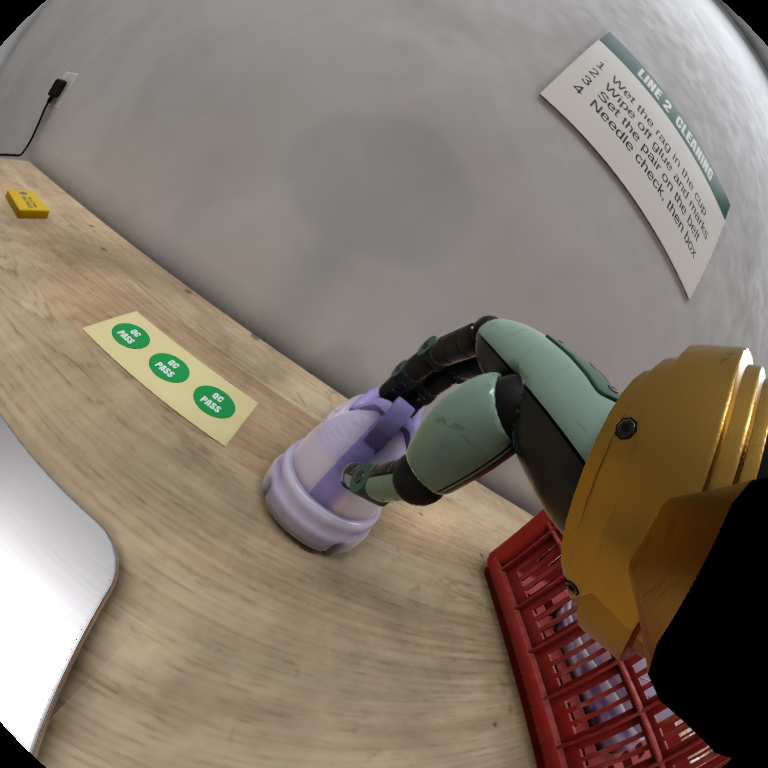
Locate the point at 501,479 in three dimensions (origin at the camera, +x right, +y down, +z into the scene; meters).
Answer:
(0.187, 0.152, 0.450)

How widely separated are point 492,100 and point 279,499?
47.0 centimetres

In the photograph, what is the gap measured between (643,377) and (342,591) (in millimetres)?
178

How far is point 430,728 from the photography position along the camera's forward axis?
0.289ft

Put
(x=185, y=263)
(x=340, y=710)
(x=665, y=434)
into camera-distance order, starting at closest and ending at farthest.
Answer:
(x=665, y=434) → (x=340, y=710) → (x=185, y=263)

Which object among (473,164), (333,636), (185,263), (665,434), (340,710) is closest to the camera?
(665,434)

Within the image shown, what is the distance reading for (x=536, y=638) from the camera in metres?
0.16

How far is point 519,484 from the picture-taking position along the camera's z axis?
17.96 inches

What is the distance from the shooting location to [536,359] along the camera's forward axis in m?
0.07

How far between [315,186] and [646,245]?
1.568 ft

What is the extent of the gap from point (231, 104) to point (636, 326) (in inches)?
25.80

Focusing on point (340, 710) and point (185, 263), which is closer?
point (340, 710)

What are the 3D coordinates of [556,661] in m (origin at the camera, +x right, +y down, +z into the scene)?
(0.121, 0.194, 0.128)

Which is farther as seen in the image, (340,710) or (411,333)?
(411,333)

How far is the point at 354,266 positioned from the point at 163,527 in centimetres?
30.9

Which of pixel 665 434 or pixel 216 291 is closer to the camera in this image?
pixel 665 434

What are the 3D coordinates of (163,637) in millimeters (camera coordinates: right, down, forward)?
(-87, 100, 69)

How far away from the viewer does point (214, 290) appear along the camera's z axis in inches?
13.15

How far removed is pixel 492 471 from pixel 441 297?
0.27m

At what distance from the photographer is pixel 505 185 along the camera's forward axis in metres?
0.30

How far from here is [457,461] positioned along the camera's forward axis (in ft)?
0.26

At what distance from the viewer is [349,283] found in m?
0.34

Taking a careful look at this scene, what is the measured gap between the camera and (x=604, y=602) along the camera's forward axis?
0.03 meters
